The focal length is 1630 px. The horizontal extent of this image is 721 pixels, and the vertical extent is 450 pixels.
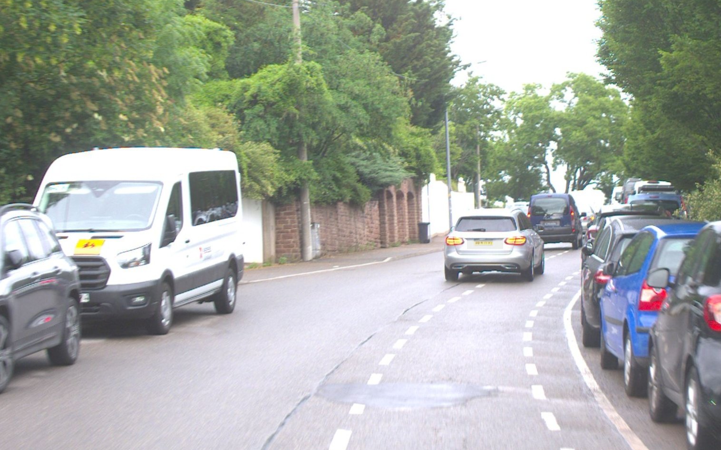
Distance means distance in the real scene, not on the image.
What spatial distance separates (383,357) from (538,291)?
12.0 m

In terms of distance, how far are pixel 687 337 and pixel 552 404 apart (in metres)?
2.62

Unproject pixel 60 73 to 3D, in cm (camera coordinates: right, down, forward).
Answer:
(-530, -265, 2866)

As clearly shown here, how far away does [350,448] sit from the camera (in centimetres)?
1093

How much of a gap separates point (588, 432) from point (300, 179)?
37.3 metres

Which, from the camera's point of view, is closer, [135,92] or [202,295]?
[202,295]

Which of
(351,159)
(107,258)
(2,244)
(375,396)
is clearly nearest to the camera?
(375,396)

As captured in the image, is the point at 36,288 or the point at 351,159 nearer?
the point at 36,288

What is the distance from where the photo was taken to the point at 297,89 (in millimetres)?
48429

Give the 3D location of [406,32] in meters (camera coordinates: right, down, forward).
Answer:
(2.21, -9.12, 77.86)

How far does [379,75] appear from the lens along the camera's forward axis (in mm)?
53845

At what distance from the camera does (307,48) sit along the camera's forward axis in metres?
48.5

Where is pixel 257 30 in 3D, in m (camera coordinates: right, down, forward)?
(-3.61, -6.79, 57.23)

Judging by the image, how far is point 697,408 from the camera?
34.6 feet

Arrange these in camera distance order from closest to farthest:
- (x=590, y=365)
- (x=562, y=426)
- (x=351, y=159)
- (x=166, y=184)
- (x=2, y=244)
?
1. (x=562, y=426)
2. (x=2, y=244)
3. (x=590, y=365)
4. (x=166, y=184)
5. (x=351, y=159)

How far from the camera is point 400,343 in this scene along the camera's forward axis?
63.8 ft

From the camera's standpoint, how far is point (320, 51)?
170 ft

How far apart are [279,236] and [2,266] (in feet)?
114

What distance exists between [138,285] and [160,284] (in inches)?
13.8

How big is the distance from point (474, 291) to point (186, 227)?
923 centimetres

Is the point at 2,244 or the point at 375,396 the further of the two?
the point at 2,244

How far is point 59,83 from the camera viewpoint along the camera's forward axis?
28.2 m

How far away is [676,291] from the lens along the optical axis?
11.7 meters
